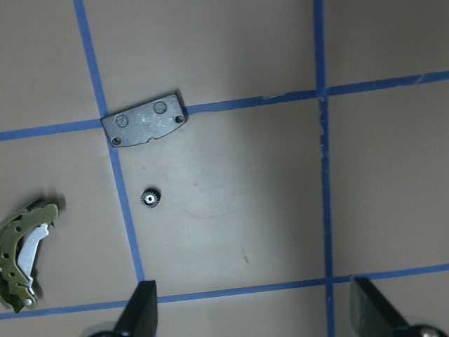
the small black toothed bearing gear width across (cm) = 2.1
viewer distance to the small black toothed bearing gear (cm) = 38.7
